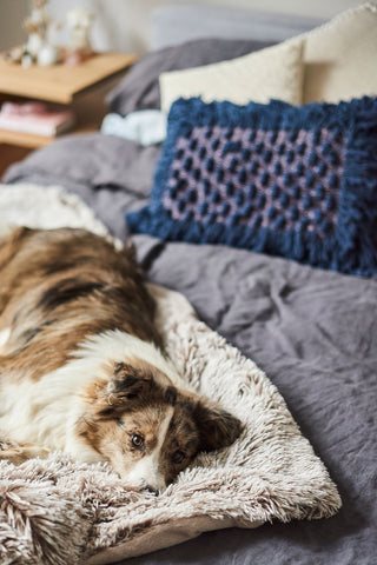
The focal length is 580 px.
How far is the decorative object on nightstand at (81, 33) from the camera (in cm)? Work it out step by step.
Endpoints: (79, 8), (78, 64)
True span ≈ 33.7 cm
Span in pixels = √((79 - 78)² + (64 - 8)²) = 56 px
Distance from the camera = focal length · true span / span in pixels = 580 · 33.7 / 56 = 349.0 cm
